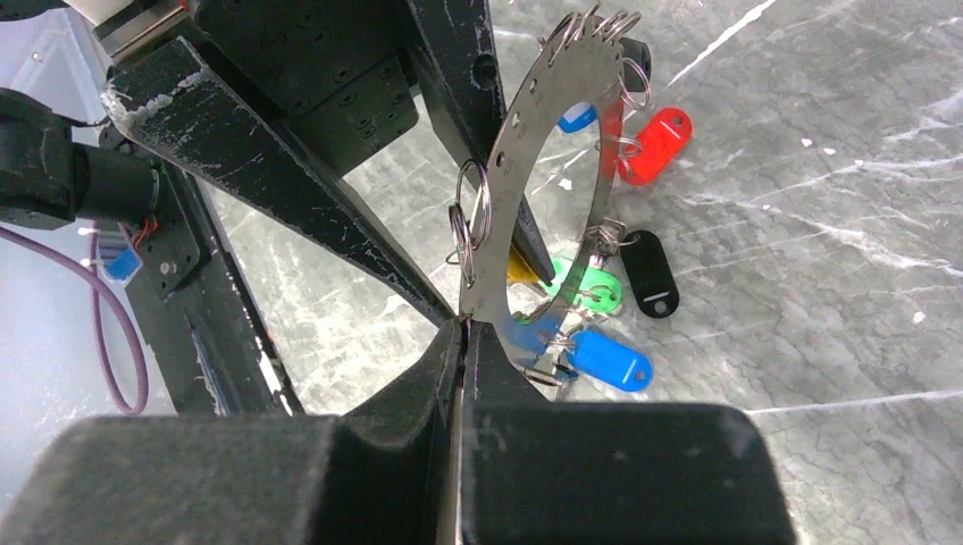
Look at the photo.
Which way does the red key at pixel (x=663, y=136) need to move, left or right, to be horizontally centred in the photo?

left

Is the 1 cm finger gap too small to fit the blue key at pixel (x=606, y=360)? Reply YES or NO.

YES

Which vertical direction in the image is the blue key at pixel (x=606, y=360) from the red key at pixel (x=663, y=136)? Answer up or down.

down

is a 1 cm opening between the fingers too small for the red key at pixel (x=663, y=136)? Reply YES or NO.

YES

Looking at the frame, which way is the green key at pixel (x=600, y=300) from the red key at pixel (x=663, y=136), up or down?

down

